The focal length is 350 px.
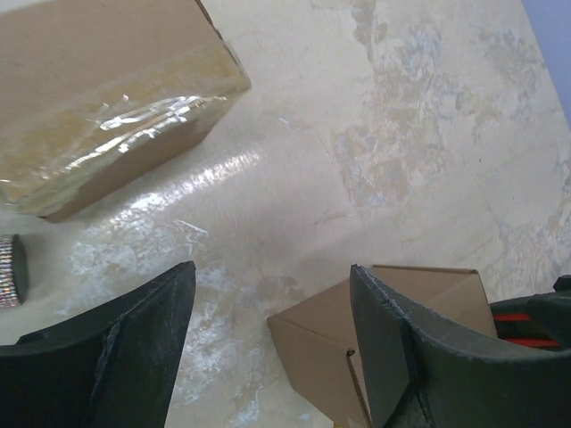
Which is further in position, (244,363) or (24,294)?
(244,363)

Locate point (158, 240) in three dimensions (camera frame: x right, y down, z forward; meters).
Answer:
(-0.090, 0.016, 0.236)

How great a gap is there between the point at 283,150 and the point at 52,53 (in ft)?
0.577

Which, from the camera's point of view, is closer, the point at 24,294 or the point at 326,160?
the point at 24,294

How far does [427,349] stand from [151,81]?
5.59 inches

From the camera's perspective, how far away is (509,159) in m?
0.419

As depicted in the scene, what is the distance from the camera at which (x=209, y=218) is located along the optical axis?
253 millimetres

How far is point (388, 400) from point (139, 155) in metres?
0.148

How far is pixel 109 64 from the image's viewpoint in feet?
0.456

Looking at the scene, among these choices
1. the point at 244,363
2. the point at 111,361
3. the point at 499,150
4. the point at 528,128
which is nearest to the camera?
the point at 111,361

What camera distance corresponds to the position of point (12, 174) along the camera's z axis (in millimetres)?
122

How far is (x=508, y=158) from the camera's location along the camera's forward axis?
16.45 inches

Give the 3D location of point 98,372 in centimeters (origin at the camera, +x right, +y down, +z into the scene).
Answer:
(-4.1, 3.3, 7.3)

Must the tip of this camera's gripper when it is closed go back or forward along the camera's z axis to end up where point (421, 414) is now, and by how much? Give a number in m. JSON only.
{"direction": "back", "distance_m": 0.076}

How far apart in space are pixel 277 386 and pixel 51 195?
20.5cm

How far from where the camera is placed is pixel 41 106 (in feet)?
0.418

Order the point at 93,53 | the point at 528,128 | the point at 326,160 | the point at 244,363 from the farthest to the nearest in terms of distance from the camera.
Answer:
the point at 528,128 > the point at 326,160 > the point at 244,363 > the point at 93,53

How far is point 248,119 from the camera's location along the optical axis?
274mm

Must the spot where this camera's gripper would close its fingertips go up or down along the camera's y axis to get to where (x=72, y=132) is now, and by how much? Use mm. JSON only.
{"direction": "up", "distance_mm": 57}

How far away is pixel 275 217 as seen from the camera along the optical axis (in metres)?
0.275

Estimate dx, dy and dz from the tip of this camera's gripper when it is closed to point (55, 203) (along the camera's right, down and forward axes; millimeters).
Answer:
(-97, -30, 5)

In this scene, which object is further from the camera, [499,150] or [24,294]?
[499,150]

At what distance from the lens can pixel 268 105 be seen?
28.2 centimetres

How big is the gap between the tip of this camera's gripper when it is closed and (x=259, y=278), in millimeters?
119

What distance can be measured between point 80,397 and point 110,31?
13.7cm

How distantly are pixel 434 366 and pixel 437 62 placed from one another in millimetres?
392

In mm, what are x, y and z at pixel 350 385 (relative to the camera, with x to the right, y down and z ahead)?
(31, 88, 180)
